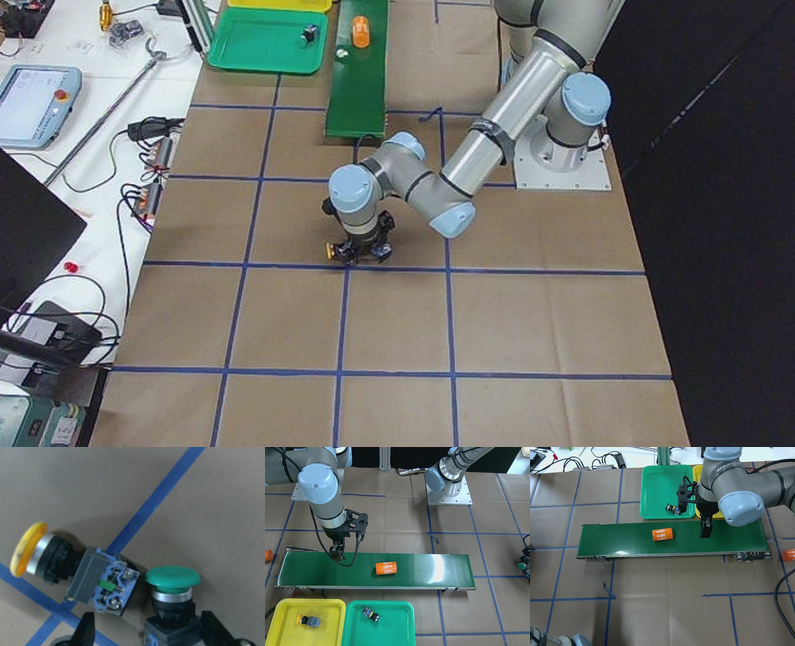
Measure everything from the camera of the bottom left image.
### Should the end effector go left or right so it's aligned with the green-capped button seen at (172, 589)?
For the green-capped button seen at (172, 589), it's right.

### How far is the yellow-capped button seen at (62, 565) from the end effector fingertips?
Estimated at 0.084 m.

